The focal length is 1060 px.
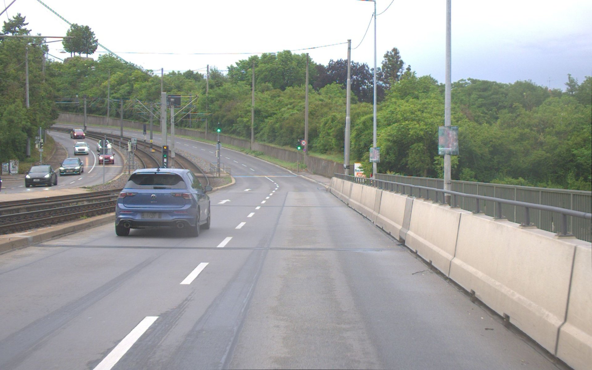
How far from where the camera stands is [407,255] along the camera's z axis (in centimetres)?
1857

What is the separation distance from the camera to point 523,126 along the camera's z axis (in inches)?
2987

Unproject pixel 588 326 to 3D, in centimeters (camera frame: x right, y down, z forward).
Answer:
(221, 108, 792)

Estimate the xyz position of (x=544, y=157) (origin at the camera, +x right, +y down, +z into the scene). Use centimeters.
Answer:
(1649, -158, 6962)

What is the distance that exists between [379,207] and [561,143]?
4203 cm

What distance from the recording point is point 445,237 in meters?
16.2

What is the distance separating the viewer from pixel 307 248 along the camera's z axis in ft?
65.5

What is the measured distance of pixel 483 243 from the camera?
13008 millimetres

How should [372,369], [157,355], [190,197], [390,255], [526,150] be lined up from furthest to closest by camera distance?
[526,150]
[190,197]
[390,255]
[157,355]
[372,369]

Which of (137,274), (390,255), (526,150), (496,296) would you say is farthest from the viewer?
(526,150)

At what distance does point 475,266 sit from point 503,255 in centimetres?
182

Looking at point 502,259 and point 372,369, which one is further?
point 502,259

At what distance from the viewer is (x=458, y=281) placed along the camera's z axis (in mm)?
14262

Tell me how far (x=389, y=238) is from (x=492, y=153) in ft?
154

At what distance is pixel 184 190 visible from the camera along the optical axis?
2130 centimetres

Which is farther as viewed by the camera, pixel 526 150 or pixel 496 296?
pixel 526 150

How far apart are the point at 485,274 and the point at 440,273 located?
10.1 feet

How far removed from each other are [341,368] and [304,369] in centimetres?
29

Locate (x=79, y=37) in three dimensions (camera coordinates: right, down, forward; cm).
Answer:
(-572, -382, 2819)

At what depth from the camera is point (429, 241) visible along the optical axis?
1810 centimetres

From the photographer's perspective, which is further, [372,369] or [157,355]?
[157,355]

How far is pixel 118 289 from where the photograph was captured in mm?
13065

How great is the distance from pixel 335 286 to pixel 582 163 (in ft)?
201
